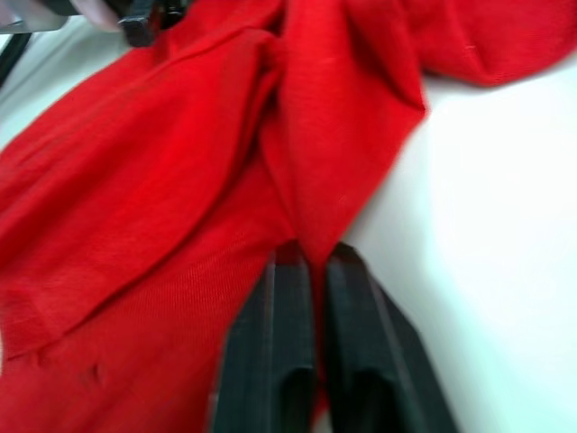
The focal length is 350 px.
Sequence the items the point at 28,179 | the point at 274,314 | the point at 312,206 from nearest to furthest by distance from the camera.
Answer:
the point at 274,314, the point at 312,206, the point at 28,179

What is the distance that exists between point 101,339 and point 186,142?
68 mm

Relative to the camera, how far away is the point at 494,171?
0.100 metres

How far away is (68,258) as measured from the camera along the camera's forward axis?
4.69 inches

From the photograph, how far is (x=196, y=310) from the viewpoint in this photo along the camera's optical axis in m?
0.097

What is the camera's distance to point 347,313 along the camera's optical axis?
66 millimetres

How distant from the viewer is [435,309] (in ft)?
0.289

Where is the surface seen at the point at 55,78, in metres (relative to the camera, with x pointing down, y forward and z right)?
(-0.097, 0.251, -0.168)

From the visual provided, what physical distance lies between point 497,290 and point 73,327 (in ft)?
0.399

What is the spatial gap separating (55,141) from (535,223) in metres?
0.164

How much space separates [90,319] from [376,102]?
11.2 cm

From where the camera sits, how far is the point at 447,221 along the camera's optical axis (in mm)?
97

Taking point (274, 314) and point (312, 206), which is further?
point (312, 206)

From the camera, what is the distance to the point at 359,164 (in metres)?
0.099

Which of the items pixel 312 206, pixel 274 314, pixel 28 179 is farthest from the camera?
pixel 28 179

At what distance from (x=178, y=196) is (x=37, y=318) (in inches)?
2.36

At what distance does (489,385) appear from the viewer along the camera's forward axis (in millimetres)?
77

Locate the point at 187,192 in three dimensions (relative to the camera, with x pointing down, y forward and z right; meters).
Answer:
(-0.007, 0.116, -0.033)

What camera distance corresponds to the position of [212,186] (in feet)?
0.370

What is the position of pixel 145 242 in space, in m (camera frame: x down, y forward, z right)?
(0.009, 0.112, -0.046)

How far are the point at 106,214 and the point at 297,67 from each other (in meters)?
0.081

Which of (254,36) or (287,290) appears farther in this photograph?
(254,36)
